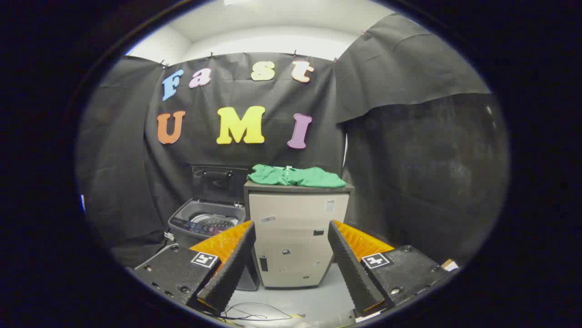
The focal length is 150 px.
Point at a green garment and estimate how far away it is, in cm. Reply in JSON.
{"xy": [312, 176], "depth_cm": 53.8}
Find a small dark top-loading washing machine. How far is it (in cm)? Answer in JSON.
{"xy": [211, 213], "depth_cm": 70.8}
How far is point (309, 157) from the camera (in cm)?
111.4
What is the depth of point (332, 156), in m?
1.06
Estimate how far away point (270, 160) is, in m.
1.08
